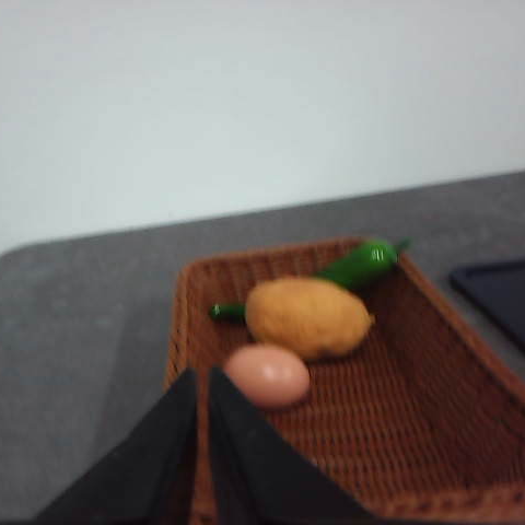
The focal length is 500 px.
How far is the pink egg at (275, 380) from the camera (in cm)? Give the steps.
Physical span ~ 5.1 cm
Opposite edges: (242, 347), (297, 402)
Apparent span = sqrt((297 - 242)**2 + (402 - 347)**2) = 78 px
Depth = focal length * physical span / apparent span = 500 * 5.1 / 78 = 32.7 cm
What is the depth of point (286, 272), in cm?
46.5
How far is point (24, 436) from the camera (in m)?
0.37
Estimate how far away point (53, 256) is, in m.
0.70
